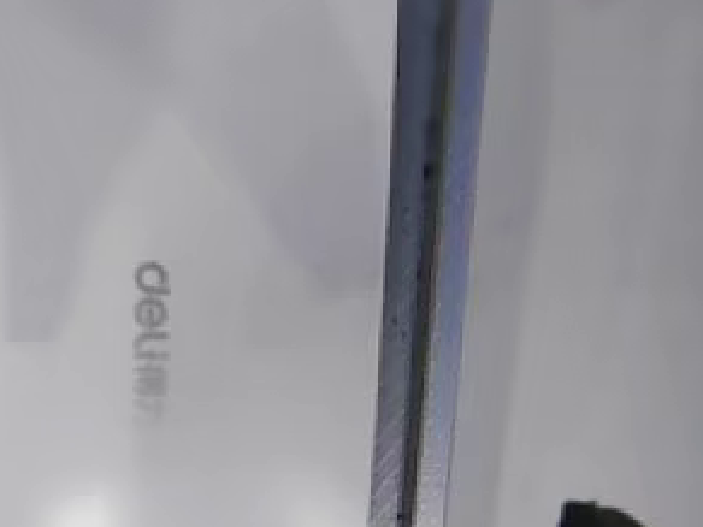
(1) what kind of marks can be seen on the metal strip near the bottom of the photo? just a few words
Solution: fine diagonal scratch-like lines
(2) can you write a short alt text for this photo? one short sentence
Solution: A long metal strip runs across a pale, glossy surface with a faded deli logo.
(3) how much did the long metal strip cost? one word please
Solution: unknown
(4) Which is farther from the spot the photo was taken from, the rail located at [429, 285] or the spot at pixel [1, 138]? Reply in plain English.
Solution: Given the rail located at [429, 285] and the spot at pixel [1, 138], the farther one from the lens is the rail located at [429, 285].
